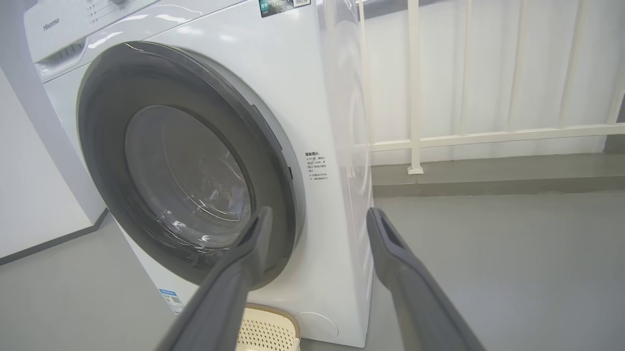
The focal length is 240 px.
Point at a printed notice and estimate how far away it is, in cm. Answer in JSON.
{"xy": [315, 160], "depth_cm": 35.3}
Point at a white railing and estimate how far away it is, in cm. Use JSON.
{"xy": [495, 137], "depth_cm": 95.6}
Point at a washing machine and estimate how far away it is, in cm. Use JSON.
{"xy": [205, 89], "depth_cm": 31.1}
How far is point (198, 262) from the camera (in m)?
0.492
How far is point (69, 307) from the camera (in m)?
0.838
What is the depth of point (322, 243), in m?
0.416
